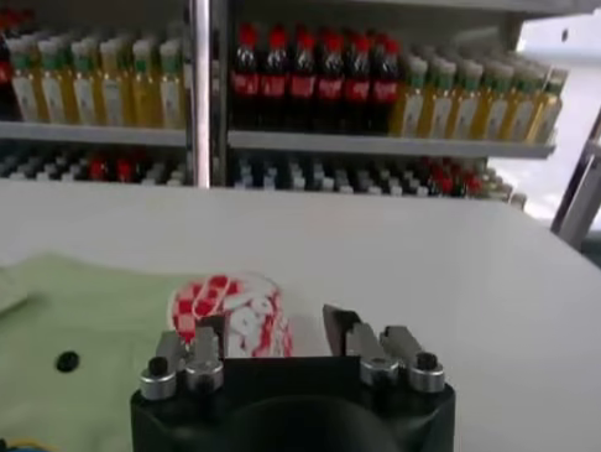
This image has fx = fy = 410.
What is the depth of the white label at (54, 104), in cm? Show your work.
Real size ≈ 10.8 cm
Opposite edges: (49, 78), (58, 123)
Size in pixels = √((58 - 49)² + (123 - 78)²) = 46 px
Depth = focal length · real size / size in pixels = 410 · 10.8 / 46 = 96.3 cm
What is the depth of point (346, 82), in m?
1.034
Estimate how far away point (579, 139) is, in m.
1.626
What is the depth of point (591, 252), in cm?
203.9
